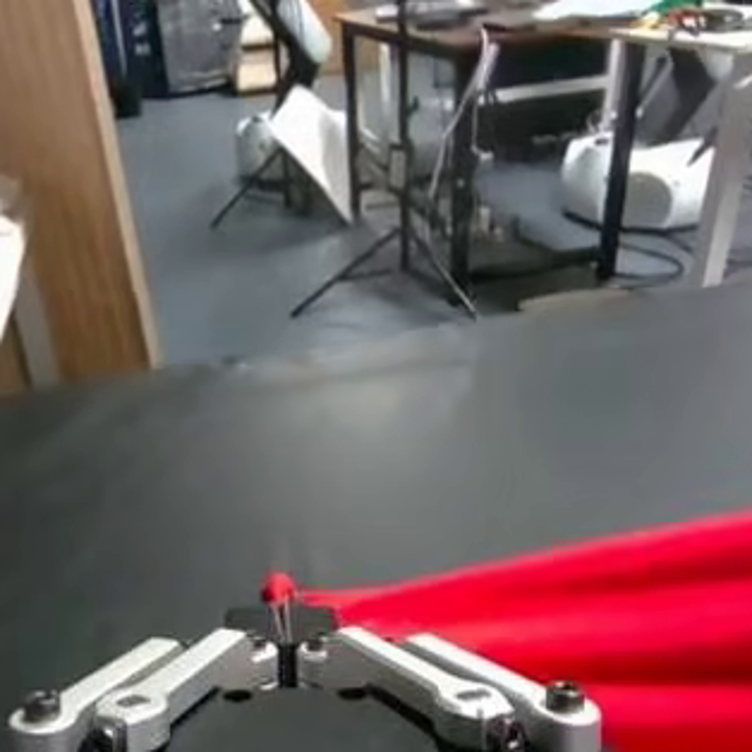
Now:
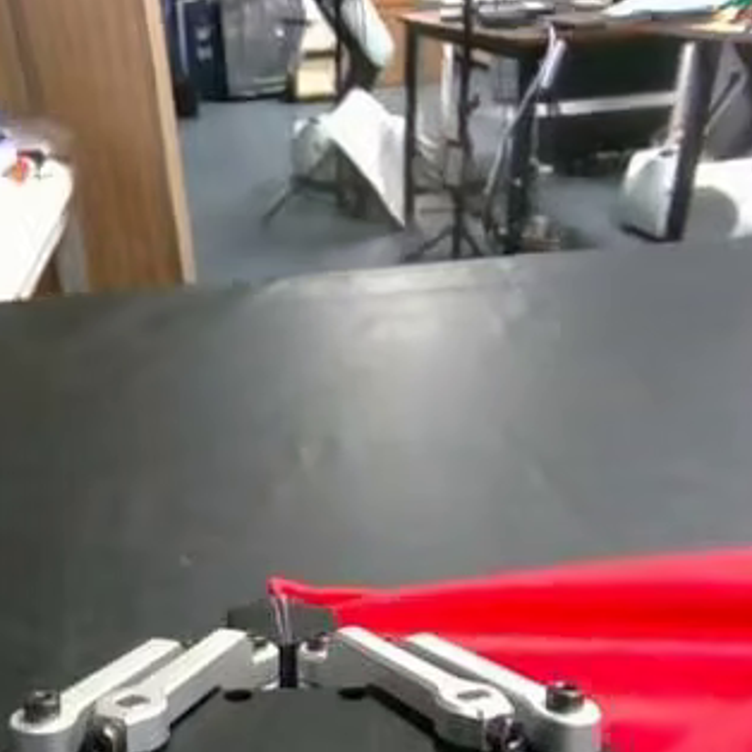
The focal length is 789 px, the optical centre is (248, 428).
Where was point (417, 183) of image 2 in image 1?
[362, 179]
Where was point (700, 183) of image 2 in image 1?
[634, 170]
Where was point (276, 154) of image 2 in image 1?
[221, 154]
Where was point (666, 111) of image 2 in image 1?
[599, 94]
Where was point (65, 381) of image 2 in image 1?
[41, 491]
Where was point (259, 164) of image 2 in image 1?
[204, 165]
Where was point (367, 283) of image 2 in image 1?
[323, 361]
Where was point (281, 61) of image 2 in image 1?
[220, 57]
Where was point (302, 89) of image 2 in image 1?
[243, 83]
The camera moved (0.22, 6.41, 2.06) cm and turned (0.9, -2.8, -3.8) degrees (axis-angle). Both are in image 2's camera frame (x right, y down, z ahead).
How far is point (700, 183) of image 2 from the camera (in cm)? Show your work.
Match in image 1: (634, 170)
Lens distortion: small
Without the rotation = (634, 170) rotated by (-0.9, 2.8, 3.8) degrees = (697, 205)
Disparity in y = 205 - 183 = 22 px
Pixels from centre = 205 - 428 = -223 px
Depth = (focal length * move down - pixels from centre * move ahead) / disparity = (789 * 6.41 - (-223) * 2.06) / 22 = (5057.49 - (-459.38)) / 22 = 5516.87 / 22 = 250.8 cm
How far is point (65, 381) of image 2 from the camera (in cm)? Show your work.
Match in image 1: (41, 491)
Lens distortion: small
Without the rotation = (41, 491) rotated by (-0.9, 2.8, 3.8) degrees = (77, 490)
Disparity in y = 490 - 381 = 109 px
Pixels from centre = 490 - 428 = 62 px
Depth = (focal length * move down - pixels from centre * move ahead) / disparity = (789 * 6.41 - 62 * 2.06) / 109 = (5057.49 - 127.72) / 109 = 4929.77 / 109 = 45.2 cm
